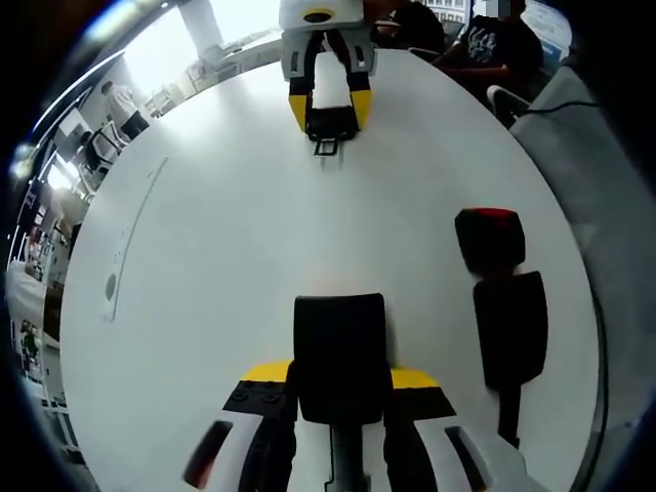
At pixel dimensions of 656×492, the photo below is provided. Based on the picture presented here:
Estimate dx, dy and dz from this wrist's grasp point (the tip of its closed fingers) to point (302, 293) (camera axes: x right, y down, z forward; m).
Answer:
(-0.027, -0.036, 0.032)

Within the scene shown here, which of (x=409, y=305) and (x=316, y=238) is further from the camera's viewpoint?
(x=316, y=238)

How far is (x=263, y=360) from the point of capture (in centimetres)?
13.3

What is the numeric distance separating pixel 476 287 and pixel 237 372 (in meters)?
0.17

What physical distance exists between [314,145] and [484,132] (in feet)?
0.72

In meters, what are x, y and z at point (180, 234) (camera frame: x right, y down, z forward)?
(-0.165, -0.028, 0.185)

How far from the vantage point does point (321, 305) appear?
104 millimetres

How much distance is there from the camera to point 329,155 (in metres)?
0.20

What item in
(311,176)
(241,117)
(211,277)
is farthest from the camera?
(241,117)

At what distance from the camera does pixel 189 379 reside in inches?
5.08

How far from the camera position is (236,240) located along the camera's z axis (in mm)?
172

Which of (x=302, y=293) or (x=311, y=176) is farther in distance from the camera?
(x=311, y=176)

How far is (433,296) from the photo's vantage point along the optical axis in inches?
5.38

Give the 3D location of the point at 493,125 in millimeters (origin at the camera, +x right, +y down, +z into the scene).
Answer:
(224, -194, 206)

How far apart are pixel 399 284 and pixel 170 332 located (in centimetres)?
19.9

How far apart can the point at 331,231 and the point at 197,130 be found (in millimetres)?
346

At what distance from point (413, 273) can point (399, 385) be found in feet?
0.27

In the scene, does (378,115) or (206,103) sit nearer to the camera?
(378,115)

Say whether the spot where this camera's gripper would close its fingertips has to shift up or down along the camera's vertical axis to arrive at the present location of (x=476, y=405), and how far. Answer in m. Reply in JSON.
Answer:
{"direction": "down", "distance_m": 0.042}

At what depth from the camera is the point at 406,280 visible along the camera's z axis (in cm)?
14.3

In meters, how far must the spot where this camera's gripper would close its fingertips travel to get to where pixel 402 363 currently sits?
0.04

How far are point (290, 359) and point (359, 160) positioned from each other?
17.9 centimetres

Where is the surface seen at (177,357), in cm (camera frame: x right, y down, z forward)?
(-13.8, 8.4, 13.7)

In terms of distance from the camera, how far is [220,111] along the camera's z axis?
0.29 m

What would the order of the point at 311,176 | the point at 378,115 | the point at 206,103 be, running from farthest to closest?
1. the point at 206,103
2. the point at 378,115
3. the point at 311,176

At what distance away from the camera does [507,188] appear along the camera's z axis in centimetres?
16.4

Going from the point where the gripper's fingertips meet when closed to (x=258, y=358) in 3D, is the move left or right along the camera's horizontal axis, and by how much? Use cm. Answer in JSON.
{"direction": "left", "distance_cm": 5.8}
